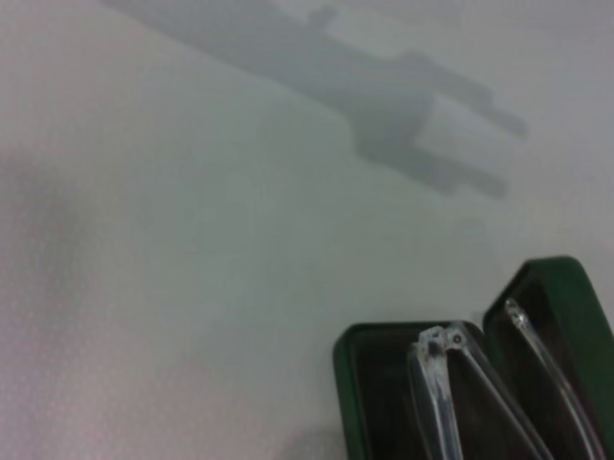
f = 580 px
(1) Quick one: point x=19, y=314 nearer the lens than point x=539, y=88? Yes or no?
Solution: yes
(2) how far away is point x=245, y=44 from the camera in this shot
Solution: roughly 32.2cm
(3) Give me the direct distance from point x=233, y=298 to point x=577, y=211.
Solution: roughly 21.6cm
(4) In this photo, does point x=281, y=438 lie less than 12cm from the point the shot was taken from? Yes or no?
Solution: no
(5) Give me the range from the camera to point x=577, y=211.
Solution: roughly 34.3cm
(6) Is point x=327, y=64 nearer the camera than point x=233, y=298, or is it the reverse?
Solution: point x=233, y=298
(7) How distant is point x=327, y=64 from point x=245, y=44?
Solution: roughly 4.8cm
